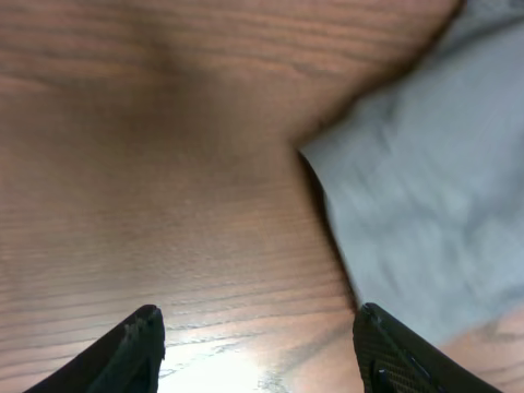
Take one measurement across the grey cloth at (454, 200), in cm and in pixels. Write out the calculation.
True size ~ 27.1 cm
Opposite edges: (454, 21), (454, 334)
Size in the image = 334 - 21 = 313 px
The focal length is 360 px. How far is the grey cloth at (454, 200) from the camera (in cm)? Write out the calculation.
Distance = focal length * true size / size in the image = 360 * 27.1 / 313 = 31.2 cm
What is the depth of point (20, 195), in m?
0.211
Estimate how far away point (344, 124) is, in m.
0.272
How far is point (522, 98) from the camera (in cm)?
29.0
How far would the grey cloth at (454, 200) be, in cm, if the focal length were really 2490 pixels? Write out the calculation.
Distance = focal length * true size / size in the image = 2490 * 27.1 / 313 = 215.6 cm
